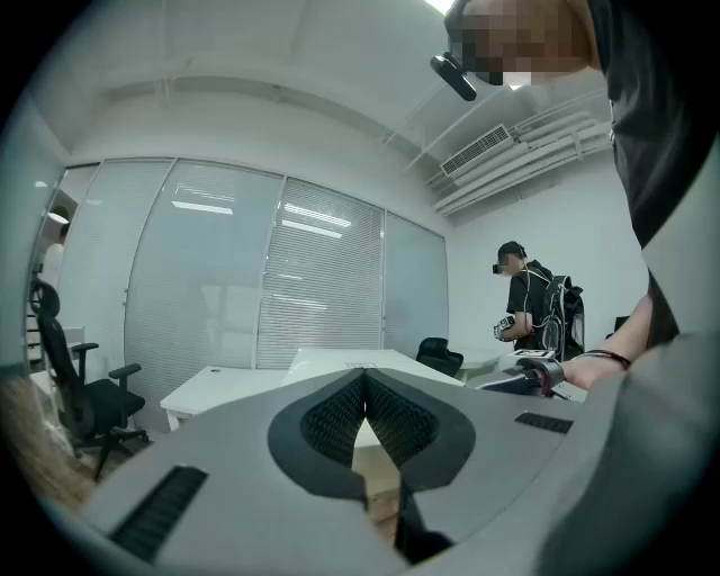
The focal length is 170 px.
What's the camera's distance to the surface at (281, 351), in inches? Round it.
45 inches

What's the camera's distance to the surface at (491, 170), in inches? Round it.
60 inches

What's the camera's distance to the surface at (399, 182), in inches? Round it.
77 inches

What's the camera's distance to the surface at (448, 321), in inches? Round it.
81 inches

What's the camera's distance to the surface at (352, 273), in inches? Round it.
59 inches

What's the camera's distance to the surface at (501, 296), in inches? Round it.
65 inches

